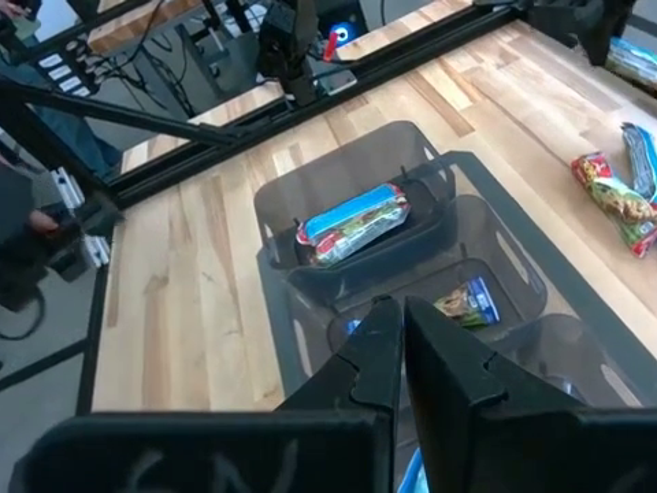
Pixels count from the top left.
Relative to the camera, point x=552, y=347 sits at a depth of 0.314 m.
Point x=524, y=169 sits 0.485 m from the camera.
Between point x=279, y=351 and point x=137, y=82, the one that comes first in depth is point x=279, y=351.
